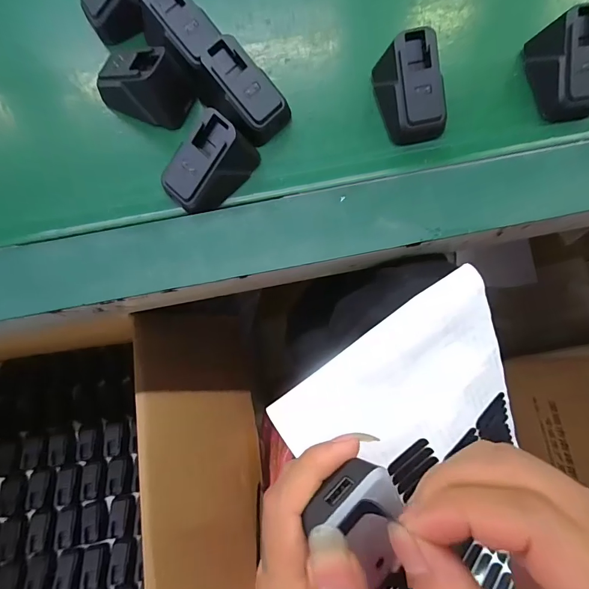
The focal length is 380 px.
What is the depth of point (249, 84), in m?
0.26
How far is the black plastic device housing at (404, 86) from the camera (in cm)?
27.4
